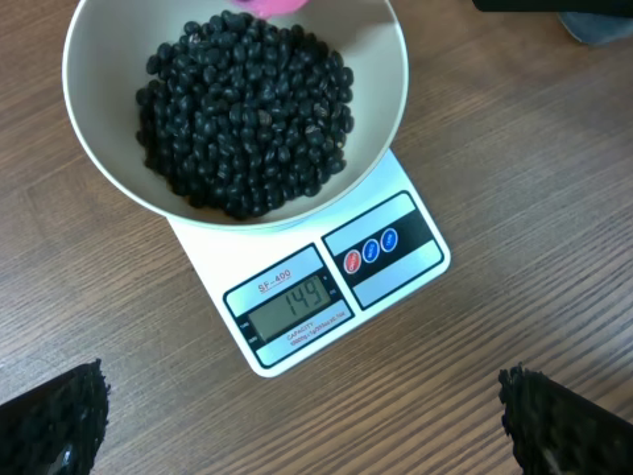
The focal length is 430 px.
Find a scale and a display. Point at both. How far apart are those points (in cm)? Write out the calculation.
Scale: pixel (315, 276), depth ≈ 27.7 cm
Display: pixel (303, 298), depth ≈ 27.6 cm
Gap in the image plane ≈ 1.6 cm
Depth gap = 27.7 - 27.6 = 0.1 cm
Total distance = √(gap in the image plane² + depth gap²) = √(1.6² + 0.1²) = 1.6 cm
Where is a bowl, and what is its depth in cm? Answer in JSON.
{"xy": [119, 31], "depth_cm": 23.2}
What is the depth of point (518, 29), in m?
0.34
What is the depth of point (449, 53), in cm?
33.3
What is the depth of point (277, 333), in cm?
27.2
